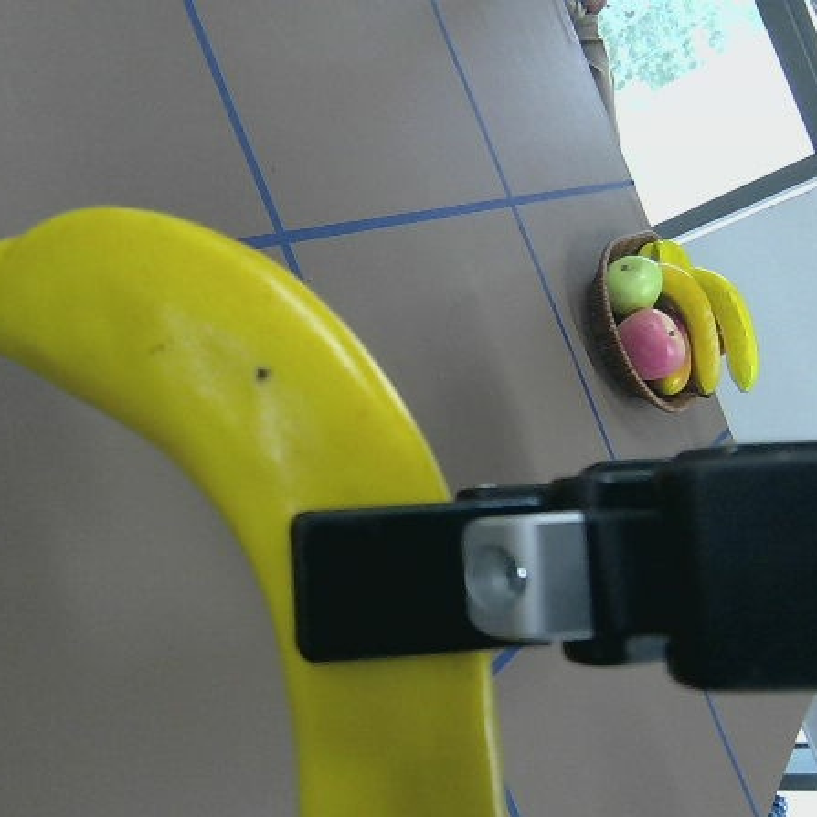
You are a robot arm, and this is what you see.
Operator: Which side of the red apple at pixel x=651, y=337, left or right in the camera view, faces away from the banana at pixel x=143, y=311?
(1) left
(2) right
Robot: 2
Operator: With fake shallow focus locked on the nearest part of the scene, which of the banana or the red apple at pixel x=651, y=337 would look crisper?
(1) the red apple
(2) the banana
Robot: 2
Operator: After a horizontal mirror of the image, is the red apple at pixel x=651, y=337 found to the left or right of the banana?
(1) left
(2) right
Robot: 1
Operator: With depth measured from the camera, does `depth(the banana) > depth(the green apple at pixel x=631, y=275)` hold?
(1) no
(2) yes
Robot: 1
